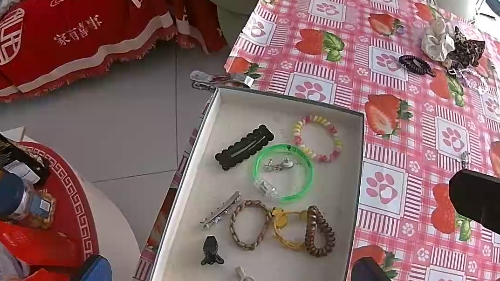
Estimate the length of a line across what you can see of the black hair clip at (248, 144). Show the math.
Actual size ≈ 8.2 cm
Edges: (219, 164), (270, 131)
Apparent size = √((270 − 219)² + (164 − 131)²) = 61 px
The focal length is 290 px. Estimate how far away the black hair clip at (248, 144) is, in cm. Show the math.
Depth = focal length × actual size / apparent size = 290 × 8.2 / 61 = 39.0 cm
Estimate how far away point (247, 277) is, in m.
0.318
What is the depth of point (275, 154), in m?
0.377
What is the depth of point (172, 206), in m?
0.346
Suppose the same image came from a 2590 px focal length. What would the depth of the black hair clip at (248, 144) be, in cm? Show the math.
Depth = focal length × actual size / apparent size = 2590 × 8.2 / 61 = 348.2 cm
